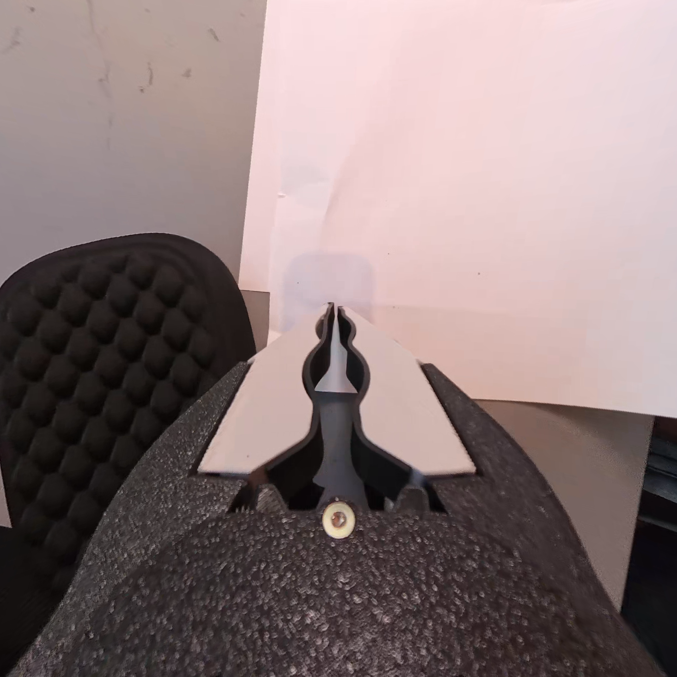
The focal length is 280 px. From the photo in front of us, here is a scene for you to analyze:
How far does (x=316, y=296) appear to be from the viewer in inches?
6.10

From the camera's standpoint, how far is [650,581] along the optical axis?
20.2 cm

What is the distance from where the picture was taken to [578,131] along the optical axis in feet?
0.51

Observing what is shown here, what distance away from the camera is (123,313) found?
0.14m

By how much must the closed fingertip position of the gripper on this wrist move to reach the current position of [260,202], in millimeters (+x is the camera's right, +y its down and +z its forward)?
(-43, -60, 4)

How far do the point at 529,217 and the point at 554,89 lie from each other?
0.236ft

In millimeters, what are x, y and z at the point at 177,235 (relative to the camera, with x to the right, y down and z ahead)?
(-83, -53, 147)

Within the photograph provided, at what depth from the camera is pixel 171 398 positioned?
135 mm

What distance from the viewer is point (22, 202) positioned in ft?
0.52

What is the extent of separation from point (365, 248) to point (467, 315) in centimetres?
6.6

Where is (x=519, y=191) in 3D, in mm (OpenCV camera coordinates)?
(98, -80, 155)

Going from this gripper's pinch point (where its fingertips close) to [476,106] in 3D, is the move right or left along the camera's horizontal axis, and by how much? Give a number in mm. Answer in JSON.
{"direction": "right", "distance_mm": 76}

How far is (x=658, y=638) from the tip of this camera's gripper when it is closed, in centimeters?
32.7

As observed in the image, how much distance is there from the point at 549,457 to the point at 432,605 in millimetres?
149

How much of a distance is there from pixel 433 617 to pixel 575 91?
0.784 ft

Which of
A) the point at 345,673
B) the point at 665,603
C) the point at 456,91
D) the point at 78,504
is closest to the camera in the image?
the point at 345,673

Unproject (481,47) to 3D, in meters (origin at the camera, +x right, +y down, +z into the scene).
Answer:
(0.079, -0.160, 0.156)

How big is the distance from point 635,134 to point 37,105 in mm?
329

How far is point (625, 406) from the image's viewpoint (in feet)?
0.49

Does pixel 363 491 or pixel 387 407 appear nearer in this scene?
pixel 387 407

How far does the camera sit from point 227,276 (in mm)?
145

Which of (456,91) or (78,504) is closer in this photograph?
(78,504)

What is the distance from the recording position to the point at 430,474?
0.06m

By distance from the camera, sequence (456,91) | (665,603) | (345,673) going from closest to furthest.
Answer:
(345,673) < (456,91) < (665,603)

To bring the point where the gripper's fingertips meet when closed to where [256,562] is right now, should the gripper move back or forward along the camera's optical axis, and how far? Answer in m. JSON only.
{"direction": "back", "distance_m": 0.106}

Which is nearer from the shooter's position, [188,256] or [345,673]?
[345,673]

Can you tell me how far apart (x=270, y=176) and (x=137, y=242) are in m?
0.08
